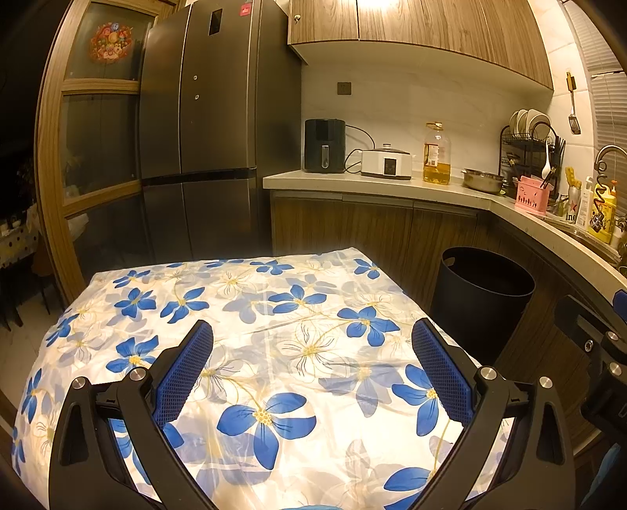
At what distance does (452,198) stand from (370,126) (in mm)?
746

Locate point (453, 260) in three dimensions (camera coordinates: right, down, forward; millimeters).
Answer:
(338, 9, 507)

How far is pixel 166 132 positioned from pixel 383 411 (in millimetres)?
1265

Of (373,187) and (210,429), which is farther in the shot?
(373,187)

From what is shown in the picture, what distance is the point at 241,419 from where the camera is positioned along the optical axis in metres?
0.210

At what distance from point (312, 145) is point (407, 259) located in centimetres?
74.2

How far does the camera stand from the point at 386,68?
43.64 inches

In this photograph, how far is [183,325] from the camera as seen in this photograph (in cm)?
34.0

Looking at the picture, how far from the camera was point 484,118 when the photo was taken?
1.055 meters

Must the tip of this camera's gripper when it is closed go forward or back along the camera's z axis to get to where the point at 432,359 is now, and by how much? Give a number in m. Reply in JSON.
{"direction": "back", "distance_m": 0.045}

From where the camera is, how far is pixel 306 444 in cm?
19.2

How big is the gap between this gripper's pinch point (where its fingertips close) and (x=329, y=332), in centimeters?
23.2

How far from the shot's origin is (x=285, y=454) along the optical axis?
0.588ft

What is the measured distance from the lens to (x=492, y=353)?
0.356 m

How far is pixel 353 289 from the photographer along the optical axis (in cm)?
49.2

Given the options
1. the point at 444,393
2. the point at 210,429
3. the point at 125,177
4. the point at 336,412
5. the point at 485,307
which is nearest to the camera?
the point at 444,393

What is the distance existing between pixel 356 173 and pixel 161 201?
1.031 m

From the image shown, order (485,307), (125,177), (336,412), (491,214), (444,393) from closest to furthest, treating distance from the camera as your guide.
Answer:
(444,393)
(336,412)
(485,307)
(491,214)
(125,177)

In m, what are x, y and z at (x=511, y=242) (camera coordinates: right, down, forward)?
(0.704, -0.051, 0.636)

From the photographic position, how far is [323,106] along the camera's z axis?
130.4 cm

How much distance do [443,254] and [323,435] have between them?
0.420 metres

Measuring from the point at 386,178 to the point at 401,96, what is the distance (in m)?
0.628

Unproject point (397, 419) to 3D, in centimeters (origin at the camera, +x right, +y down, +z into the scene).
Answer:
(9.7, 18.2, 21.5)

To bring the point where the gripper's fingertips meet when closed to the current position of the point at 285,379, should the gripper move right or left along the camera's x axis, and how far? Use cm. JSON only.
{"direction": "left", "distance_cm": 3.1}

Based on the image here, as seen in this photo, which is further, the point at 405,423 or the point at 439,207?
the point at 439,207

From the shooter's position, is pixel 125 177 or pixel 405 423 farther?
pixel 125 177

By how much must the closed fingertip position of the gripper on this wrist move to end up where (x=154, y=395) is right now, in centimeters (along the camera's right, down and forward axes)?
(-5.1, 1.1, -7.3)
